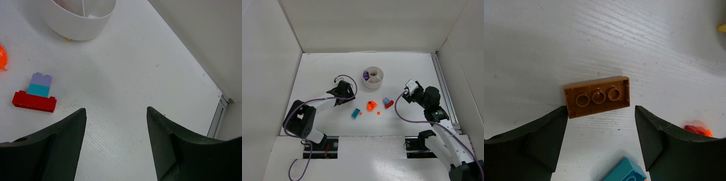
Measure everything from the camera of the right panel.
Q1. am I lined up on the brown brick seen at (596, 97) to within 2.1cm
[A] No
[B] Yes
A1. B

